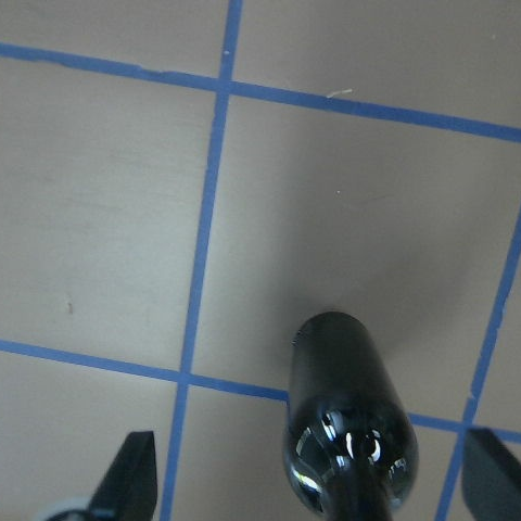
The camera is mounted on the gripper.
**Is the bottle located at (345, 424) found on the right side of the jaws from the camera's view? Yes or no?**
yes

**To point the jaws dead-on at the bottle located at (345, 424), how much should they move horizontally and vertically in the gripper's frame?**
2.8 centimetres right / 3.6 centimetres down

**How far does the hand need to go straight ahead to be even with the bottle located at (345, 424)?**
around 9.3 centimetres

